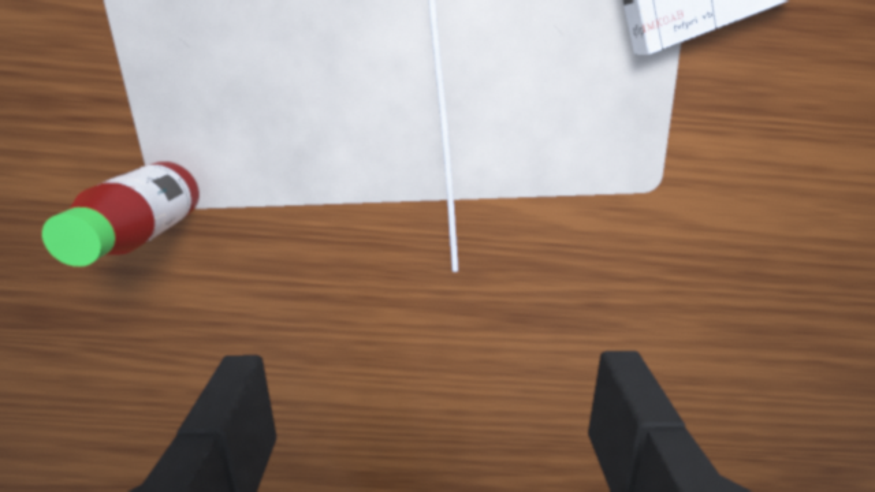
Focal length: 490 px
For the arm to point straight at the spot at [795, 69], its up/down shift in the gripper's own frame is 4.8 cm up.
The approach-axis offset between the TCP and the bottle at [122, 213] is 18.4 cm.
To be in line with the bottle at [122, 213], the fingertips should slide 17.9 cm left.
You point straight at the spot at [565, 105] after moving 9.6 cm right and 2.4 cm up.
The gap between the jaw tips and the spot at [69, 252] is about 25.7 cm.
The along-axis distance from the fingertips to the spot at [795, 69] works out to 27.4 cm.
